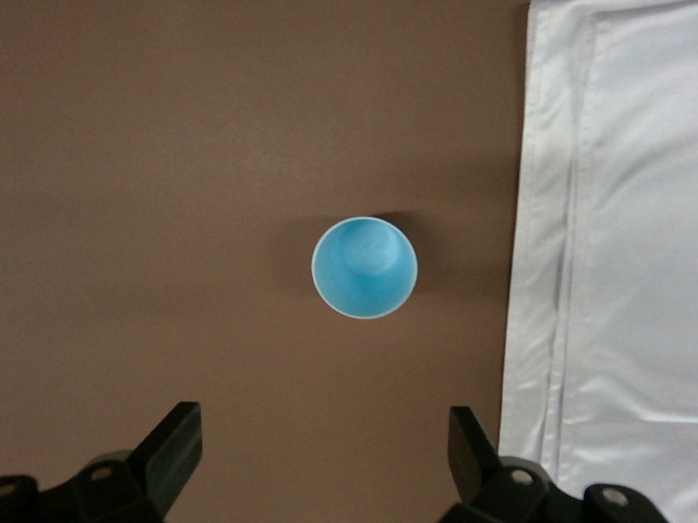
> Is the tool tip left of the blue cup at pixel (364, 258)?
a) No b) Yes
b)
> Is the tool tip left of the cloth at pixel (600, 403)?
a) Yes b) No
a)
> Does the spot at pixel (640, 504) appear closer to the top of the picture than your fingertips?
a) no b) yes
a)
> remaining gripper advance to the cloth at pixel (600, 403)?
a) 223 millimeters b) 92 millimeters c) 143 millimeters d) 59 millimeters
a)
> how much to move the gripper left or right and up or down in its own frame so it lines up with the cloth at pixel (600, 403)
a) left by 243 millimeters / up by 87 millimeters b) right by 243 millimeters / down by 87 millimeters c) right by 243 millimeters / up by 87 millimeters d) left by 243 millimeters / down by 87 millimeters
b)
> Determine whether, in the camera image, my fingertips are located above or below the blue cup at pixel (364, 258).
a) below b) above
a)
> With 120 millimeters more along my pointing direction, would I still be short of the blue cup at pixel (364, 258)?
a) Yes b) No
a)
